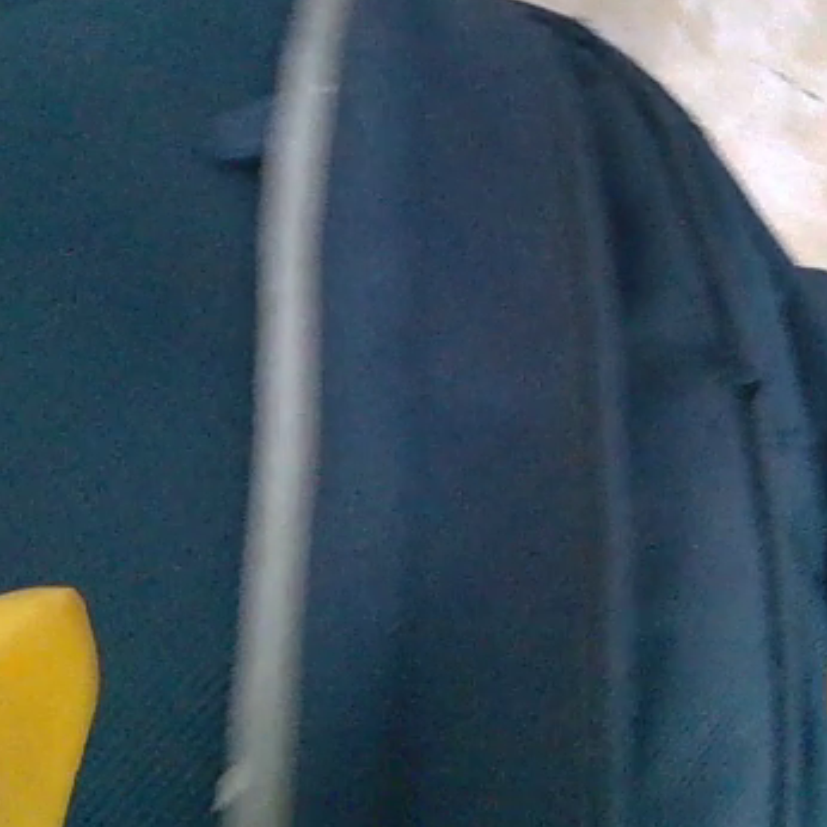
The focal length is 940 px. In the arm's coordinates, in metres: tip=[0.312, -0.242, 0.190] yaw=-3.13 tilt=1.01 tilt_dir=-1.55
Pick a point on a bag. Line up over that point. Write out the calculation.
Bag: pixel (146, 283)
Going straight down, the gripper lands at: (461, 726)
Offset right in the picture ≈ -0.065 m
Offset up in the picture ≈ 0.085 m
Picture right, in the arm's axes = (cos(yaw), sin(yaw)) = (cos(-3.13), sin(-3.13)) = (-1.000, -0.012)
Picture up, in the arm's axes = (-sin(yaw), cos(yaw)) = (0.012, -1.000)
Move = offset right × picture right + offset up × picture up = -0.065 × (-1.000, -0.012) + 0.085 × (0.012, -1.000) = (0.066, -0.084) m
Goal = tip + move = (0.312, -0.242) + (0.066, -0.084) = (0.378, -0.326) m
Length of the move = √(0.066² + (-0.084)²) = 0.107 m
Lined up before the move (within 0.02 m)? 0.107 ≥ 0.02, so no
